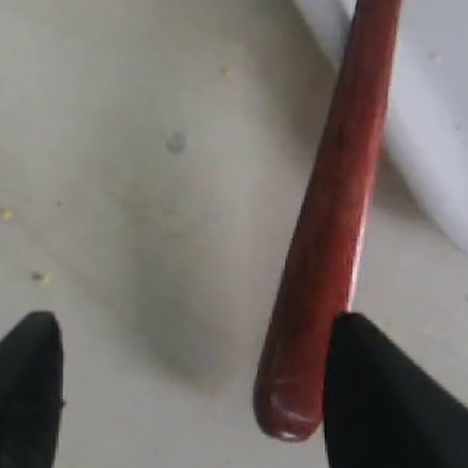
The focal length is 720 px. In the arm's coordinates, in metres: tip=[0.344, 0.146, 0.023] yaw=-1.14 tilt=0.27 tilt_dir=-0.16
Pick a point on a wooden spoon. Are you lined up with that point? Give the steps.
Wooden spoon: pixel (318, 280)
Spot straight below the gripper: (174, 304)
Gap right in the image ~ 0.023 m
Gap up in the image ~ 0.011 m
Image right, in the arm's axes = (cos(yaw), sin(yaw)) = (cos(-1.14), sin(-1.14)) = (0.418, -0.909)
Image up, in the arm's axes = (-sin(yaw), cos(yaw)) = (0.909, 0.418)
Move = gap right * image right + gap up * image up = 0.023 * (0.418, -0.909) + 0.011 * (0.909, 0.418) = (0.020, -0.016) m
Goal = tip + move = (0.344, 0.146) + (0.020, -0.016) = (0.364, 0.130) m
Distance to move = sqrt(0.020**2 + (-0.016)**2) = 0.026 m
Lined up (within 0.02 m)? 0.026 >= 0.02, so no
